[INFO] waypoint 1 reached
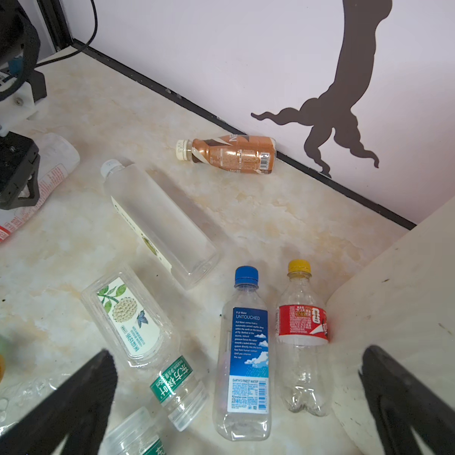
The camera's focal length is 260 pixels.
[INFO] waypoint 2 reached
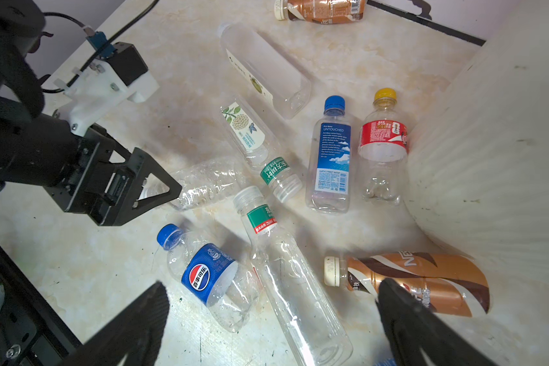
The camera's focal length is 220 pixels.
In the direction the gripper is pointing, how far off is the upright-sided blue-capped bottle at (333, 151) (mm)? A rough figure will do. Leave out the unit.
202
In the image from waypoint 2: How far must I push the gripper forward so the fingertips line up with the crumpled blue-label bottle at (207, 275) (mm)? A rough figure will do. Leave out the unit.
113
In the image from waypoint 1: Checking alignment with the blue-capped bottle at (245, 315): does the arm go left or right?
right
